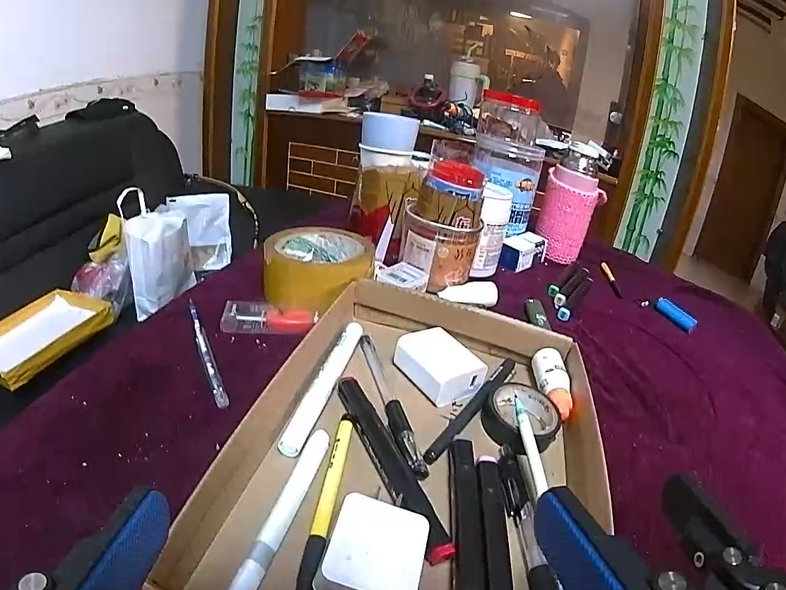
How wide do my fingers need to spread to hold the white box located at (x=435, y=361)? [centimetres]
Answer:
approximately 6.6 cm
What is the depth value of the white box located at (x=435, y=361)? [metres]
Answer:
approximately 0.311 m
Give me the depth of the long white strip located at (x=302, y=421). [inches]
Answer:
approximately 10.7 in
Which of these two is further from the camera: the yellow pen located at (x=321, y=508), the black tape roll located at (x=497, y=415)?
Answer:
the black tape roll
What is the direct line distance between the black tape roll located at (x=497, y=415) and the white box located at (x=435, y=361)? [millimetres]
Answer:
approximately 61 mm
